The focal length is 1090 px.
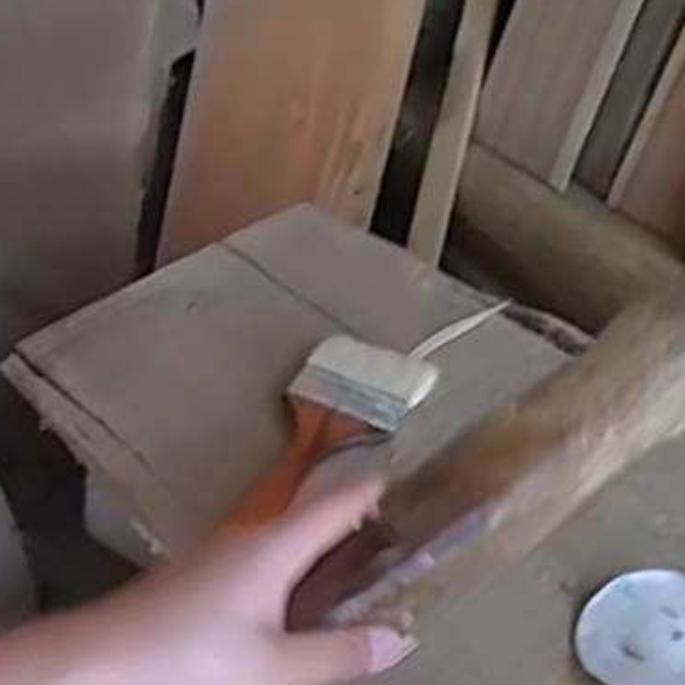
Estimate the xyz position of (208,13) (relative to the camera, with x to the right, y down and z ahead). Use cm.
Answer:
(-12.1, -29.7, 102.6)

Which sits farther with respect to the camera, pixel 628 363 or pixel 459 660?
pixel 459 660

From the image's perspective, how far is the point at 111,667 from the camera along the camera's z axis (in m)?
0.38

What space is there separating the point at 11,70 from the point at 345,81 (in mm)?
297

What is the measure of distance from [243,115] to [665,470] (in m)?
0.53

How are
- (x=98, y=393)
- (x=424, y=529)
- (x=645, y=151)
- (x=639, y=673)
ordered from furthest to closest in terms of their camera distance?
(x=645, y=151) > (x=98, y=393) > (x=639, y=673) > (x=424, y=529)

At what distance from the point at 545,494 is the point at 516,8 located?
63.3cm

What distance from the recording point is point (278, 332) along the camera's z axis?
702 millimetres

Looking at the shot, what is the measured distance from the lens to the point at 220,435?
25.54 inches

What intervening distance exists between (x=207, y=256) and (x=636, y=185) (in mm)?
397

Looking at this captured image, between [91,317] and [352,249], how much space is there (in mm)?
181

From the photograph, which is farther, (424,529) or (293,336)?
(293,336)

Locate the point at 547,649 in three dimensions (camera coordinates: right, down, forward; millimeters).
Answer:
(106, 158, 549)

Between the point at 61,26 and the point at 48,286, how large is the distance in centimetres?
21.4

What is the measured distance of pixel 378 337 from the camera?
0.69 m

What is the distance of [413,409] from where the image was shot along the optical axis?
650 millimetres

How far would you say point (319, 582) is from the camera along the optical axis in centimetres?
43.1

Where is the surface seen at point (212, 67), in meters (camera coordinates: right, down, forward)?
(-0.116, -0.246, 1.009)

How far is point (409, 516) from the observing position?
0.44 m

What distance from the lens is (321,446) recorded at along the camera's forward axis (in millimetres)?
628

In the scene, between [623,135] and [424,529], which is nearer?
[424,529]

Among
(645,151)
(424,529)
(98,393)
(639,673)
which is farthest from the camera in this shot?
(645,151)

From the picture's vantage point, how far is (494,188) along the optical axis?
100.5 cm
